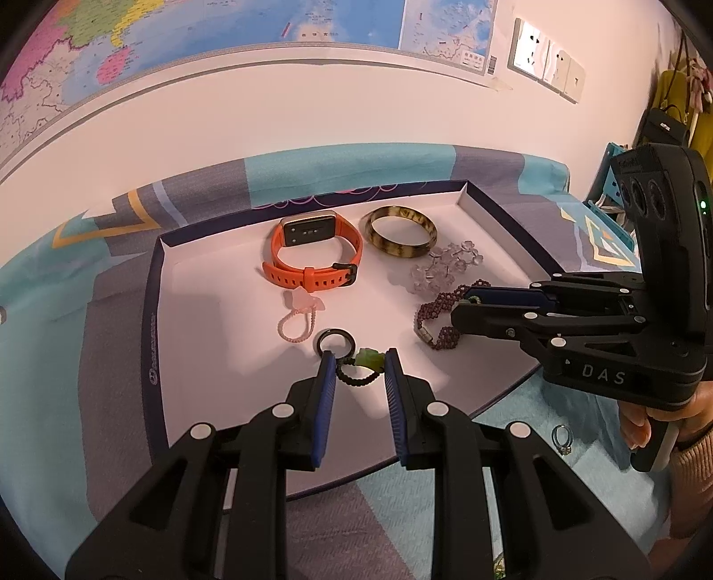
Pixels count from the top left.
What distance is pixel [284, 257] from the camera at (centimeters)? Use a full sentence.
Seen from the camera, pixel [284, 257] lies at a depth of 19.9 cm.
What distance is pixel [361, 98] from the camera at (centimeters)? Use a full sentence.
Seen from the camera, pixel [361, 98] lies at a depth of 23.4 cm.
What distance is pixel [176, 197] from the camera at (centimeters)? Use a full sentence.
Seen from the camera, pixel [176, 197] lies at a depth of 20.5 cm.
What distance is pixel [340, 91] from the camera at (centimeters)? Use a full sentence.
Seen from the camera, pixel [340, 91] lies at a depth of 22.1 cm.
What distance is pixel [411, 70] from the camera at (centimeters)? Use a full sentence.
Seen from the camera, pixel [411, 70] lies at a depth of 22.5 cm.
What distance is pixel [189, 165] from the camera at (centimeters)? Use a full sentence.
Seen from the camera, pixel [189, 165] lies at a depth of 20.8 cm.
